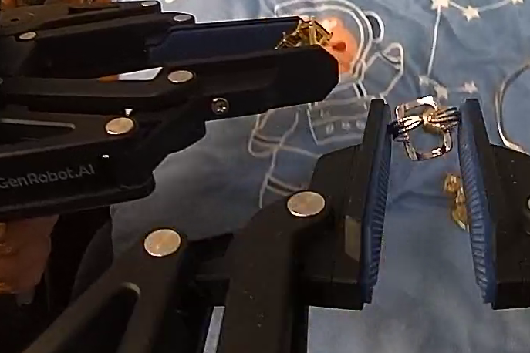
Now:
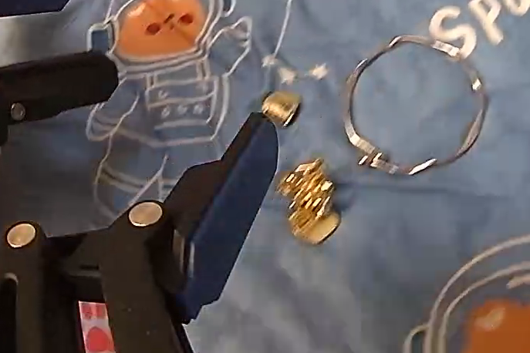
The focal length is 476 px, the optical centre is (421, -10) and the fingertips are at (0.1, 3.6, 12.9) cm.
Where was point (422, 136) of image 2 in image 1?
out of view
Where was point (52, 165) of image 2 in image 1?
[209, 182]
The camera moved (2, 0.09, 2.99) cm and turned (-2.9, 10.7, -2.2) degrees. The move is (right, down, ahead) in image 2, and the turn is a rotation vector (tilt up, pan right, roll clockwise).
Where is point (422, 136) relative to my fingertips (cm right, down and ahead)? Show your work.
Match in image 1: out of view, so can't triangulate
Depth by eye ≈ 15.5 cm
Right of the camera = (x - centre x) · depth / focal length = (422 - 421) · 15.5 / 476 = 0.0 cm
Down from the camera = (y - centre y) · depth / focal length = (136 - (-10)) · 15.5 / 476 = 4.8 cm
Offset = (right, down, depth) - fingertips = (0.0, 4.8, 15.5) - (0.1, 3.6, 12.9) = (-0.1, 1.2, 2.6) cm
If I closed now, would that point be between the fingertips? no
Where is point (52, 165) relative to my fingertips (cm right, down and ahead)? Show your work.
Match in image 1: (209, 182)
Lens distortion: too large to triangulate
Depth by eye ≈ 14.1 cm
Right of the camera ≈ -15.1 cm
Down from the camera ≈ 7.2 cm
Offset = (right, down, depth) - fingertips = (-15.1, 7.2, 14.1) - (0.1, 3.6, 12.9) = (-15.2, 3.6, 1.2) cm
If I closed now, would that point be between the fingertips? no
